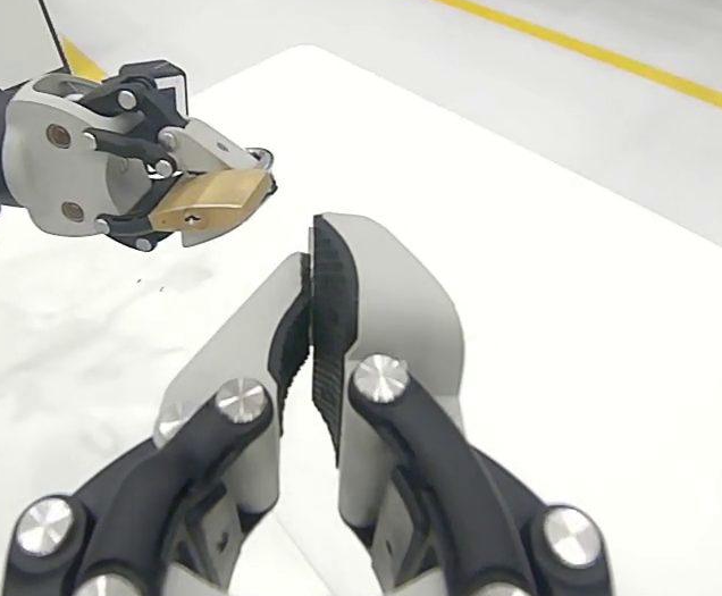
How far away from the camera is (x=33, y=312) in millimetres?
405

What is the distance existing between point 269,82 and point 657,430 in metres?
0.494

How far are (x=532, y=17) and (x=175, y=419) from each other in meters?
2.548

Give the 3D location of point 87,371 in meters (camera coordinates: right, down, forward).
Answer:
(-0.196, 0.055, 0.374)

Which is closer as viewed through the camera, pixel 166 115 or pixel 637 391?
pixel 166 115

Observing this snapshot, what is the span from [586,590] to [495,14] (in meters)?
2.552

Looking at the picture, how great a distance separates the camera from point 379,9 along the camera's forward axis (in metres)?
2.319

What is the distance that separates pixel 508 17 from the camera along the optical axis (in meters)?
2.225

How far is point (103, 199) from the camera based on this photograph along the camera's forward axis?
0.780ft

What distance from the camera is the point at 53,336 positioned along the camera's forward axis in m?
0.392

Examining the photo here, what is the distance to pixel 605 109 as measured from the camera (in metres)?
1.794

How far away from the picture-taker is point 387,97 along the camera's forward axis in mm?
570

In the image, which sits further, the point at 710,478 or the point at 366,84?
the point at 366,84

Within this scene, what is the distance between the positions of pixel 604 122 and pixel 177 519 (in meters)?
1.944

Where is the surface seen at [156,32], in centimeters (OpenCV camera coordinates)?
(-90.8, -121.1, 224.9)

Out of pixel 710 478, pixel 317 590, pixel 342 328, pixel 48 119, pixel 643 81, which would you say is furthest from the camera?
pixel 643 81

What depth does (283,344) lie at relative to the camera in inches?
4.02
